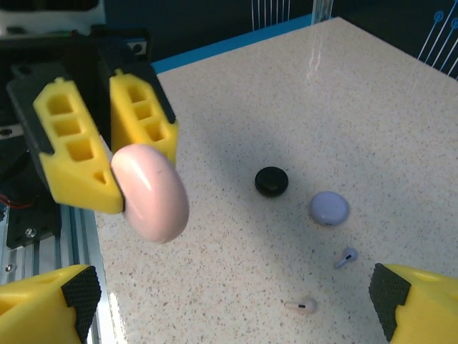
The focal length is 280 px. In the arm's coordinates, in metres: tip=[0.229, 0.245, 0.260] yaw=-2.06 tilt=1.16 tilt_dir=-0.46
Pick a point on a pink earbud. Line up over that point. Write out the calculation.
Pink earbud: at (300, 306)
Going straight down, the gripper lands: below the picture
Offset right in the picture ≈ 0.056 m
Offset up in the picture ≈ 0.052 m
Picture right, in the arm's axes = (cos(yaw), sin(yaw)) = (cos(-2.06), sin(-2.06)) = (-0.470, -0.883)
Picture up, in the arm's axes = (-sin(yaw), cos(yaw)) = (0.883, -0.470)
Move = offset right × picture right + offset up × picture up = 0.056 × (-0.470, -0.883) + 0.052 × (0.883, -0.470) = (0.020, -0.074) m
New position = tip + move = (0.229, 0.245) + (0.020, -0.074) = (0.249, 0.171) m
Length of the move = √(0.020² + (-0.074)²) = 0.077 m
Lined up already (within 0.02 m)? 0.077 ≥ 0.02, so no
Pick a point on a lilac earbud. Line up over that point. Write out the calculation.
Lilac earbud: at (347, 257)
Going straight down, the gripper lands: below the picture
Offset right in the picture ≈ 0.121 m
Offset up in the picture ≈ 0.107 m
Picture right, in the arm's axes = (cos(yaw), sin(yaw)) = (cos(-2.06), sin(-2.06)) = (-0.470, -0.883)
Picture up, in the arm's axes = (-sin(yaw), cos(yaw)) = (0.883, -0.470)
Move = offset right × picture right + offset up × picture up = 0.121 × (-0.470, -0.883) + 0.107 × (0.883, -0.470) = (0.038, -0.157) m
New position = tip + move = (0.229, 0.245) + (0.038, -0.157) = (0.267, 0.088) m
Length of the move = √(0.038² + (-0.157)²) = 0.162 m
Lined up already (within 0.02 m)? 0.162 ≥ 0.02, so no
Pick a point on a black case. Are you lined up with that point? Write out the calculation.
Black case: at (271, 180)
Going straight down, the gripper lands: below the picture
Offset right in the picture ≈ 0.040 m
Offset up in the picture ≈ 0.222 m
Picture right, in the arm's axes = (cos(yaw), sin(yaw)) = (cos(-2.06), sin(-2.06)) = (-0.470, -0.883)
Picture up, in the arm's axes = (-sin(yaw), cos(yaw)) = (0.883, -0.470)
Move = offset right × picture right + offset up × picture up = 0.040 × (-0.470, -0.883) + 0.222 × (0.883, -0.470) = (0.177, -0.140) m
New position = tip + move = (0.229, 0.245) + (0.177, -0.140) = (0.406, 0.105) m
Length of the move = √(0.177² + (-0.140)²) = 0.226 m
Lined up (within 0.02 m)? 0.226 ≥ 0.02, so no
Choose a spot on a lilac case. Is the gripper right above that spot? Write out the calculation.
Lilac case: at (329, 208)
Going straight down, the gripper lands: below the picture
Offset right in the picture ≈ 0.111 m
Offset up in the picture ≈ 0.171 m
Picture right, in the arm's axes = (cos(yaw), sin(yaw)) = (cos(-2.06), sin(-2.06)) = (-0.470, -0.883)
Picture up, in the arm's axes = (-sin(yaw), cos(yaw)) = (0.883, -0.470)
Move = offset right × picture right + offset up × picture up = 0.111 × (-0.470, -0.883) + 0.171 × (0.883, -0.470) = (0.099, -0.178) m
New position = tip + move = (0.229, 0.245) + (0.099, -0.178) = (0.328, 0.067) m
Length of the move = √(0.099² + (-0.178)²) = 0.204 m
Lined up (within 0.02 m)? 0.204 ≥ 0.02, so no
